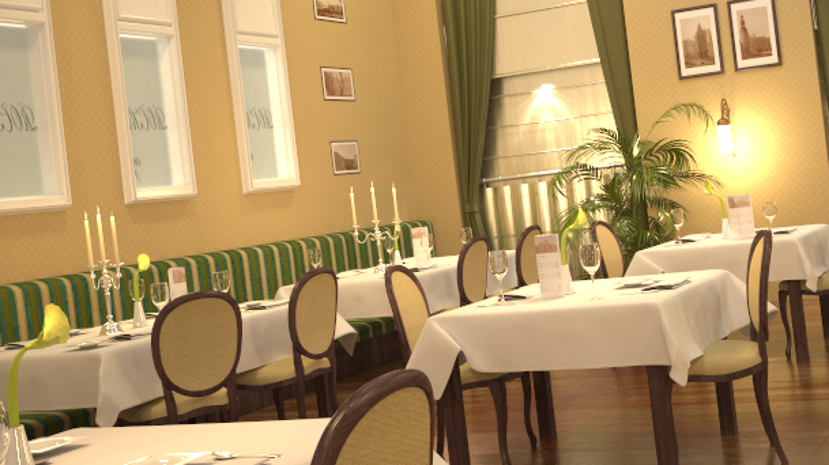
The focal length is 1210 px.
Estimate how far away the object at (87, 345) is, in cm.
539.4
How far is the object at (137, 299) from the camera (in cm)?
660.9
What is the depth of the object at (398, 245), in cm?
877.7
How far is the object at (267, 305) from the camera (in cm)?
655.4
